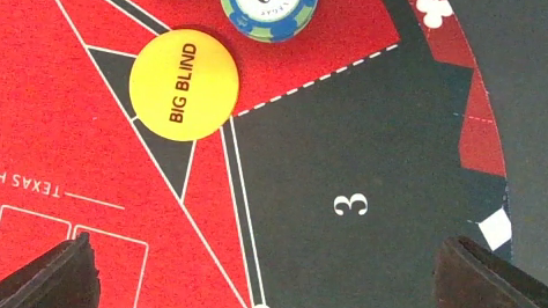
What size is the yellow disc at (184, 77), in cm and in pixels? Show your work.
Physical size ≈ 4.8 cm
Edges: (184, 29), (184, 140)
Apparent size = 140 − 29 = 111 px
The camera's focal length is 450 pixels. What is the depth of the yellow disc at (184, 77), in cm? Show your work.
Depth = focal length × physical size / apparent size = 450 × 4.8 / 111 = 19.5 cm
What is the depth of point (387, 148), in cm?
18.9
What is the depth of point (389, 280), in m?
0.187
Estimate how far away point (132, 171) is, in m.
0.200
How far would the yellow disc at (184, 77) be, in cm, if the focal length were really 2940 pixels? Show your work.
Depth = focal length × physical size / apparent size = 2940 × 4.8 / 111 = 127.1 cm
